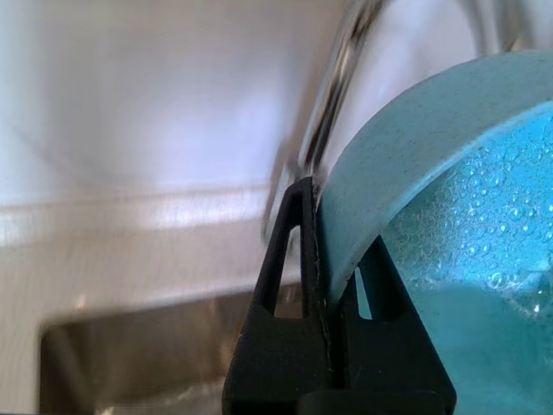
Judging by eye, the surface at [525, 265] is 6 in from the camera.
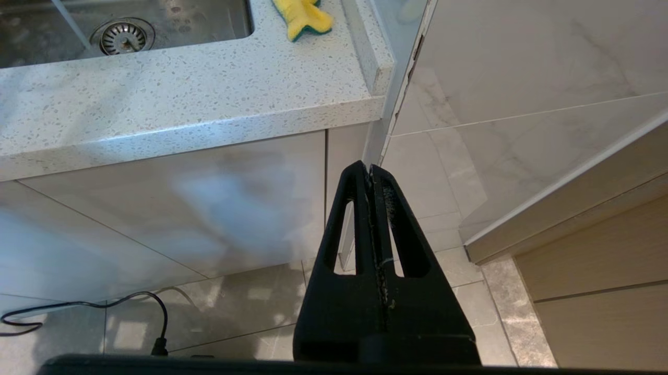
Judging by eye, the surface at [321, 150] is 17 in from the camera.
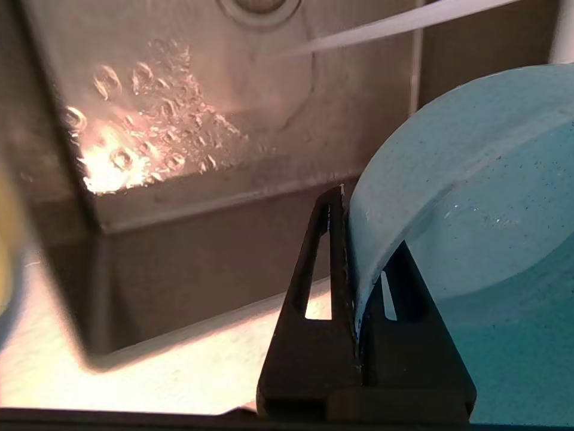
Judging by eye, the surface at [191, 146] is 20 in from the camera.
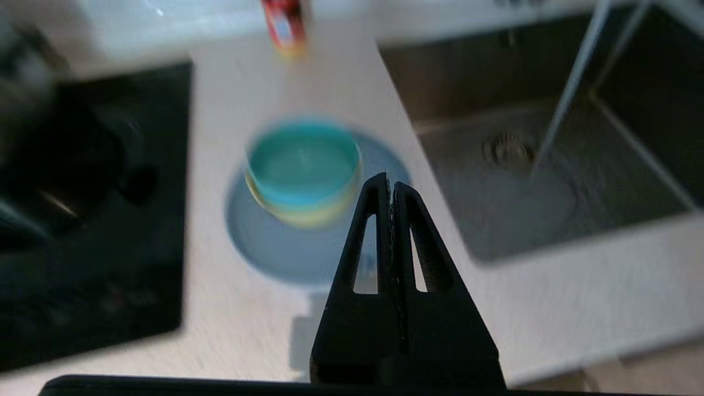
Judging by eye, the surface at [409, 99] is 27 in from the camera.
